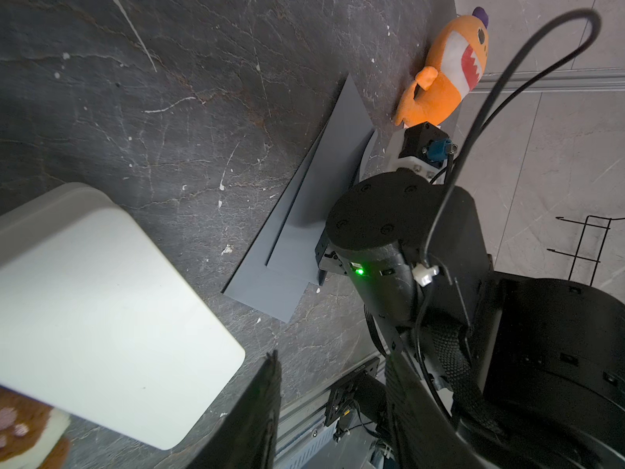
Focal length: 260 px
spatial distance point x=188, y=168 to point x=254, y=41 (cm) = 10.5
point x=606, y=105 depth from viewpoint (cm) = 56.9
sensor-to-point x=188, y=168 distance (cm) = 19.0
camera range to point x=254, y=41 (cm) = 20.1
